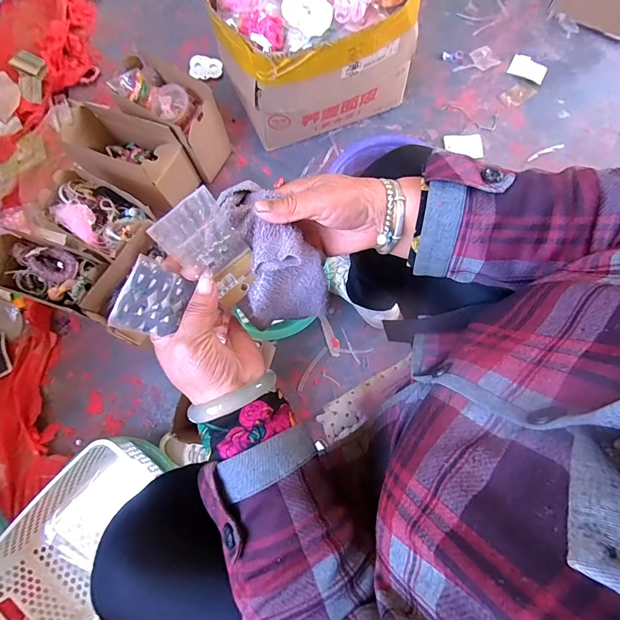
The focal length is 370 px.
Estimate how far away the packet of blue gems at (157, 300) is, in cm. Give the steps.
Endpoints: (149, 256), (118, 330)
Actual size ≈ 6.0 cm
Apparent size = √((149 − 118)² + (330 − 256)²) = 80 px
Depth = focal length × actual size / apparent size = 370 × 6.0 / 80 = 27.8 cm
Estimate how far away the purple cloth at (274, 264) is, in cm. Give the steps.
Endpoints: (250, 180), (284, 320)
Actual size ≈ 12.2 cm
Apparent size = √((284 − 250)² + (320 − 180)²) = 144 px
Depth = focal length × actual size / apparent size = 370 × 12.2 / 144 = 31.3 cm
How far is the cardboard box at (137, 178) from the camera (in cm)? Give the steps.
Endpoints: (72, 108), (195, 189)
Actual size ≈ 31.2 cm
Apparent size = √((195 − 72)² + (189 − 108)²) = 147 px
Depth = focal length × actual size / apparent size = 370 × 31.2 / 147 = 78.5 cm
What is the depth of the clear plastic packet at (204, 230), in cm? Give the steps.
Endpoints: (175, 206), (223, 270)
Actual size ≈ 6.0 cm
Apparent size = √((223 − 175)² + (270 − 206)²) = 80 px
Depth = focal length × actual size / apparent size = 370 × 6.0 / 80 = 27.8 cm
